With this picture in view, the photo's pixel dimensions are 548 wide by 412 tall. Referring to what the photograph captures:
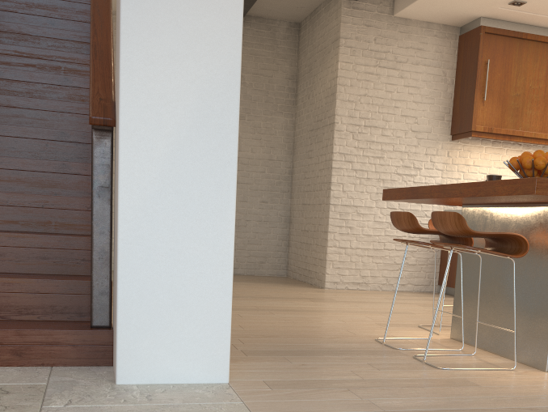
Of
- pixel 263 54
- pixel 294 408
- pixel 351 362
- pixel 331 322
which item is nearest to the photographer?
pixel 294 408

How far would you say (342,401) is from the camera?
103 inches

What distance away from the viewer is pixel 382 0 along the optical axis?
7614 mm

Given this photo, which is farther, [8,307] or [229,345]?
[8,307]

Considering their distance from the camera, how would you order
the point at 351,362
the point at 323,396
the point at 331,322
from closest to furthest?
the point at 323,396 < the point at 351,362 < the point at 331,322

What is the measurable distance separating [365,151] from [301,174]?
46.9 inches

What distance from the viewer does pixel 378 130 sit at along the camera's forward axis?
760cm

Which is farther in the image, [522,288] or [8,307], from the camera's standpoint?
[522,288]

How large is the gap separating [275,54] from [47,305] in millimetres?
6201

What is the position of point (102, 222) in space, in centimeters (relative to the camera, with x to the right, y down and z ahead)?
(-73, 8, 312)

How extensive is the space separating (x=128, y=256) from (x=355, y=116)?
5103mm

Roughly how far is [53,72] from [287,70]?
4.38 meters

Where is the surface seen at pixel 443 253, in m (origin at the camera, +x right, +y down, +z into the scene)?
(1.86, 0.51, 7.71)

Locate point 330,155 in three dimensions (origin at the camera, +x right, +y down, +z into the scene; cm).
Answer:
(59, -52, 756)

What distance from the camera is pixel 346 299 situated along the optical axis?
653cm

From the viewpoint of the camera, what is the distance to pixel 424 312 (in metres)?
5.80

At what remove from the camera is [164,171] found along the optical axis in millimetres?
2791

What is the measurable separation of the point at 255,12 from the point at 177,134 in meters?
6.27

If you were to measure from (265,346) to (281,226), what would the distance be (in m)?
5.20

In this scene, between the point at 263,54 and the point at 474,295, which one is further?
the point at 263,54

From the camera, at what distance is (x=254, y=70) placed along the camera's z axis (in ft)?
29.1

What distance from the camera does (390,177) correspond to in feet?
25.0

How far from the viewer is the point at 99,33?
3.64m
